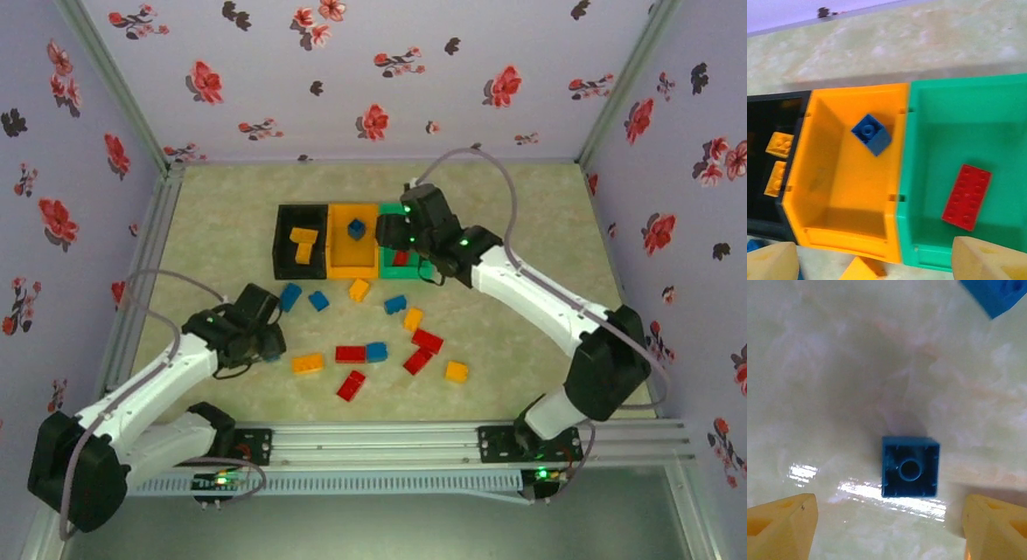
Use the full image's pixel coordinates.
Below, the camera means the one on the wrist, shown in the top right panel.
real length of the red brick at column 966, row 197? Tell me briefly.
Around 6.4 cm, longest side.
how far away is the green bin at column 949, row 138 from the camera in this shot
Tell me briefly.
31.9 cm.
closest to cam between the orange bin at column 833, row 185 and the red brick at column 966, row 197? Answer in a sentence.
The red brick is closer.
